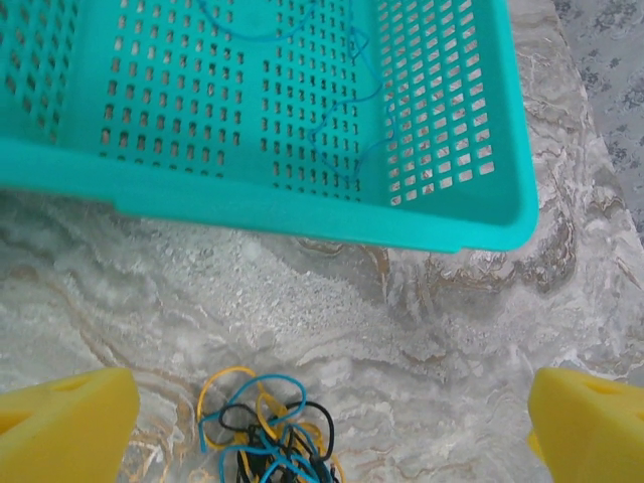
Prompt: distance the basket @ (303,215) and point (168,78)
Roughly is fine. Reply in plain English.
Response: Roughly 6 inches in a straight line.

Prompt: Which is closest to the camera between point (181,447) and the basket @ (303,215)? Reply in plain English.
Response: The basket @ (303,215), I think.

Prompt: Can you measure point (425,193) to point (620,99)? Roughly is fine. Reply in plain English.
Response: They're about 18 inches apart.

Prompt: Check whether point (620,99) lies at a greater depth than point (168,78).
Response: Yes.

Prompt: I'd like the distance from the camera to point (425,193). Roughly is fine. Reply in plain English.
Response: Looks like 11 inches.

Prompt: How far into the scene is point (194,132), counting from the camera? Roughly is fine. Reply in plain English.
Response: Looks like 9 inches.

